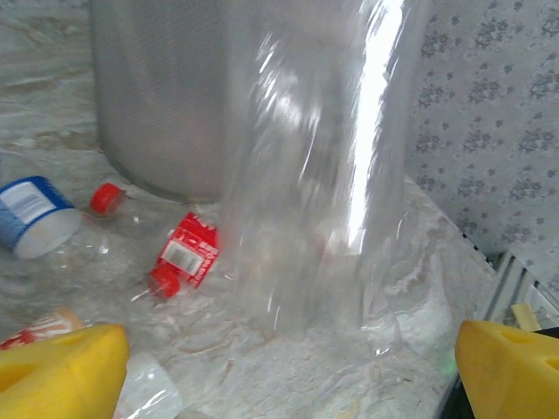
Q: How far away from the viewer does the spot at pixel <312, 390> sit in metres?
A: I'd estimate 0.354 metres.
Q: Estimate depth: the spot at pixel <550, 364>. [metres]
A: I'd estimate 0.066 metres.
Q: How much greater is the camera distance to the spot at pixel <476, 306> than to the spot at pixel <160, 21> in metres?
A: It's 0.285 metres farther away.
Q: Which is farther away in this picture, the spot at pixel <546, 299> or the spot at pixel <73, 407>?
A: The spot at pixel <546, 299>.
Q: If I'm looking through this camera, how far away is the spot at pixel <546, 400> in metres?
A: 0.061 metres from the camera.
